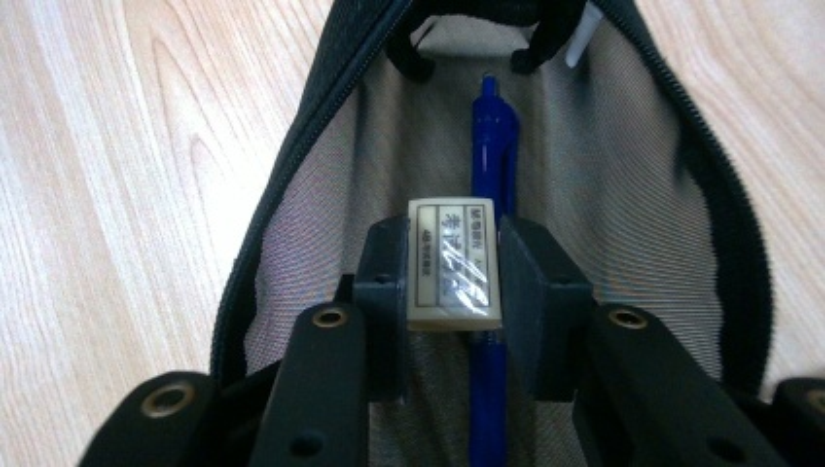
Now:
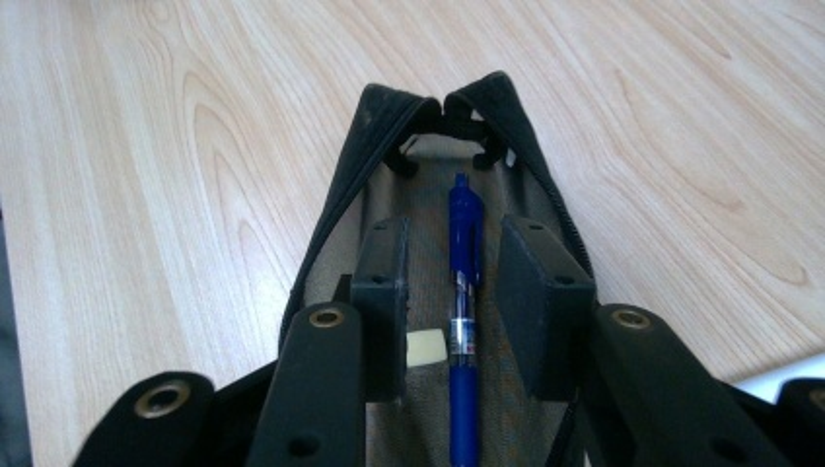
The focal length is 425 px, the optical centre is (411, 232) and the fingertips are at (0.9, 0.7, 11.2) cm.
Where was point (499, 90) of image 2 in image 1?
out of view
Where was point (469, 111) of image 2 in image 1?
out of view
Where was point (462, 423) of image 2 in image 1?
[488, 415]
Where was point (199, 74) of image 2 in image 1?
out of view
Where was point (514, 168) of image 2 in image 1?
[579, 66]
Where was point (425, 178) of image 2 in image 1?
[443, 82]
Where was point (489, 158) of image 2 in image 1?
[535, 56]
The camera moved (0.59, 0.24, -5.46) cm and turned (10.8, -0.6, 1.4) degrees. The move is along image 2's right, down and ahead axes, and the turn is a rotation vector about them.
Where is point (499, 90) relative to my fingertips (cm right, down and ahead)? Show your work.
Match in image 1: out of view, so can't triangulate
Depth by eye ≈ 16.6 cm
Right of the camera = (x - centre x) · depth / focal length = (499 - 411) · 16.6 / 425 = 3.4 cm
Down from the camera = (y - centre y) · depth / focal length = (90 - 232) · 16.6 / 425 = -5.5 cm
Offset = (right, down, depth) - fingertips = (3.4, -5.5, 16.6) - (0.9, 0.7, 11.2) = (2.5, -6.2, 5.4) cm
Is that point where the fingertips would close? no
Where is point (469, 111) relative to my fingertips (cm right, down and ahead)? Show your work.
Match in image 1: out of view, so can't triangulate
Depth by eye ≈ 18.7 cm
Right of the camera = (x - centre x) · depth / focal length = (469 - 411) · 18.7 / 425 = 2.6 cm
Down from the camera = (y - centre y) · depth / focal length = (111 - 232) · 18.7 / 425 = -5.3 cm
Offset = (right, down, depth) - fingertips = (2.6, -5.3, 18.7) - (0.9, 0.7, 11.2) = (1.7, -6.0, 7.5) cm
Is that point where the fingertips would close? no
